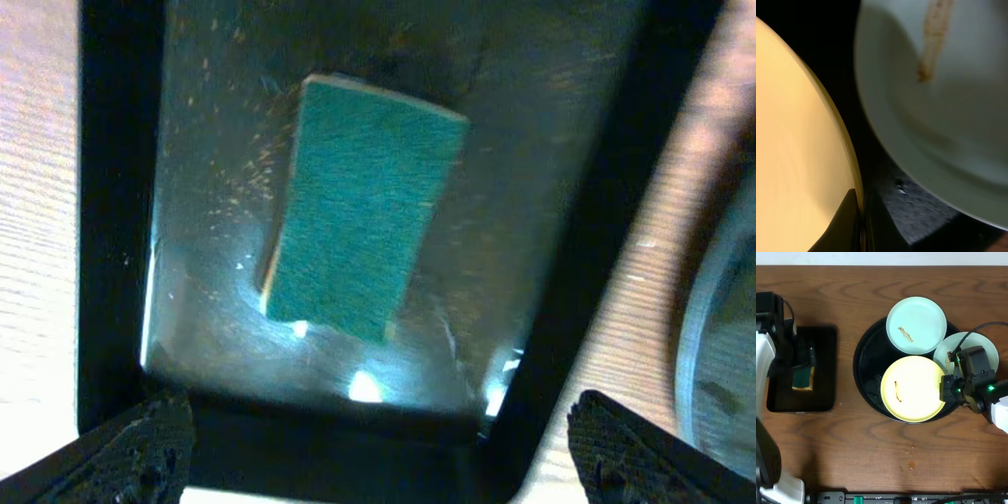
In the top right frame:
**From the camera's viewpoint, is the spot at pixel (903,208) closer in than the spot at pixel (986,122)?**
no

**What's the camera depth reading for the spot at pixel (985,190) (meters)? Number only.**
0.121

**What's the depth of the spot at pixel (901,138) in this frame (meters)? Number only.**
0.133

